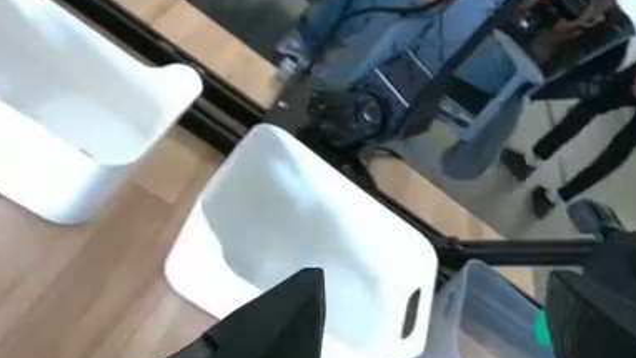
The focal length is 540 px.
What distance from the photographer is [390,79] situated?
0.471 m

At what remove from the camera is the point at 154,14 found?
610 mm

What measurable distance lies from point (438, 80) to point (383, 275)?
0.612ft

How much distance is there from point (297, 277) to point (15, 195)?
0.345 meters

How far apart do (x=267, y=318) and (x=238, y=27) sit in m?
2.098

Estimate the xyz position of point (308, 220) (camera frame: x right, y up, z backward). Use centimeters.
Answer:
(-0.6, -3.9, -50.1)

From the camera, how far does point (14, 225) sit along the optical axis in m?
0.383

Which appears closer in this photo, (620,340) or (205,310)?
(620,340)

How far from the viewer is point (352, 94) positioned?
0.484m

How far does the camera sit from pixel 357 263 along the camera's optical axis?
0.510 metres

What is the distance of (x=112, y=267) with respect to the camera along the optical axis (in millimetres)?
400

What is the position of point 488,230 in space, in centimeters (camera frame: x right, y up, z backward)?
(23.5, -7.1, -71.5)

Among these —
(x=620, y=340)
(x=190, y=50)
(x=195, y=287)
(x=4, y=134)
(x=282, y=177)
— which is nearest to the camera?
(x=620, y=340)

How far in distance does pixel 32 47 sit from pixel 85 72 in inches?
1.60

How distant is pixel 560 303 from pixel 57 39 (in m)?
0.462

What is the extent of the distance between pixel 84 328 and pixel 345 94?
0.276 metres

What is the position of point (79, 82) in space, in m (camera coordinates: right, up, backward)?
(-0.192, 0.078, -0.476)

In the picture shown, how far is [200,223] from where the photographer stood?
0.370 metres

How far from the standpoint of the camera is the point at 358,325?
480 mm

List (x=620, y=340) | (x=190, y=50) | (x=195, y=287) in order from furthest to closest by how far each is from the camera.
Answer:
(x=190, y=50) > (x=195, y=287) > (x=620, y=340)

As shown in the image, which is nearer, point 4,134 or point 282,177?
point 4,134

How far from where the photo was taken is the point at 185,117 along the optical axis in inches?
20.59

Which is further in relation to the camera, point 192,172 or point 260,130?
point 192,172
